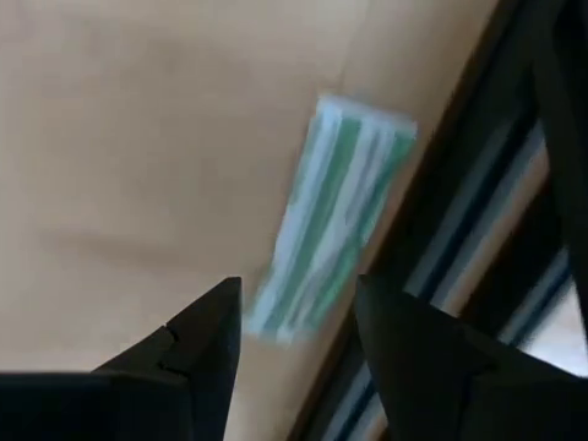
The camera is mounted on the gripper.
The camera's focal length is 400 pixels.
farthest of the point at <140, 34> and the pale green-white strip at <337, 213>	the pale green-white strip at <337, 213>
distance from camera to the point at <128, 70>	92 mm
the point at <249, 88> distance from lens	103 mm
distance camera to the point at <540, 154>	123 mm
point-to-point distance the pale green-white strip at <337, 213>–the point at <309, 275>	26 mm
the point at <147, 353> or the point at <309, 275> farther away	the point at <309, 275>
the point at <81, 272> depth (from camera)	117 mm
